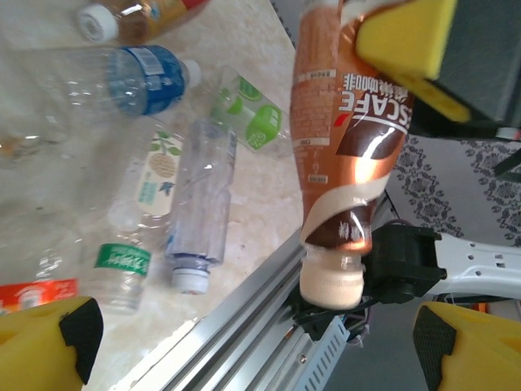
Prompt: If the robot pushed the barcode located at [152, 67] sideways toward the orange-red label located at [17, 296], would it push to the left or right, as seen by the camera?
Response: Left.

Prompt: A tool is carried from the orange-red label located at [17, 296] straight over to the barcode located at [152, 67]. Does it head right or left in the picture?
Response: Right.

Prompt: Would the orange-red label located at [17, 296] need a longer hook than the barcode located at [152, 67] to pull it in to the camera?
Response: No.

